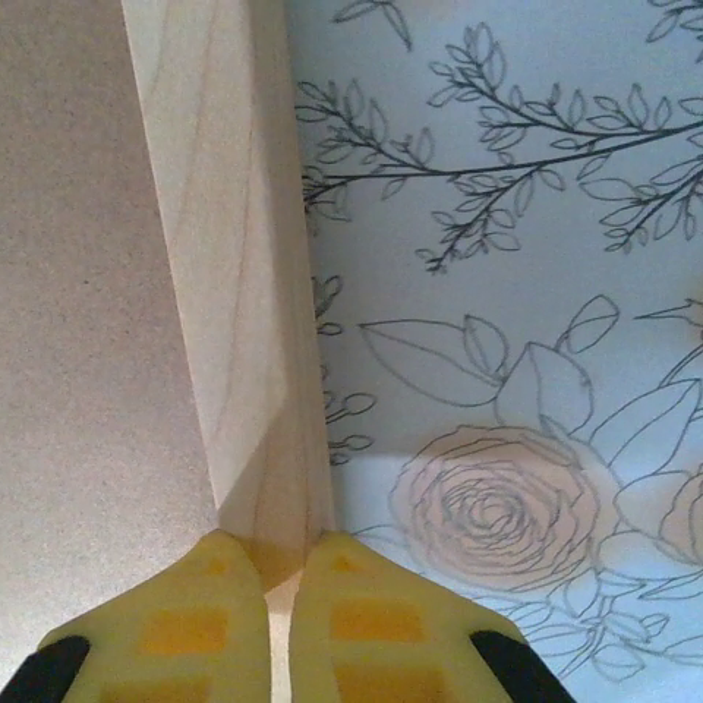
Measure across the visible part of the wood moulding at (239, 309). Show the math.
Real span ≈ 2.0 cm
Opposite edges: (181, 320), (310, 297)
Span in pixels = √((310 − 181)² + (320 − 297)²) = 131 px
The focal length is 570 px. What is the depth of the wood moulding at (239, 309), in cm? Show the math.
Distance = focal length × real span ÷ span in pixels = 570 × 2.0 ÷ 131 = 8.7 cm
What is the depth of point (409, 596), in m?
0.071
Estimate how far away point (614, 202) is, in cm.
8.2
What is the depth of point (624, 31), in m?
0.074
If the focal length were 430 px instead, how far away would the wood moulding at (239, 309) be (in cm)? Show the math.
Distance = focal length × real span ÷ span in pixels = 430 × 2.0 ÷ 131 = 6.6 cm
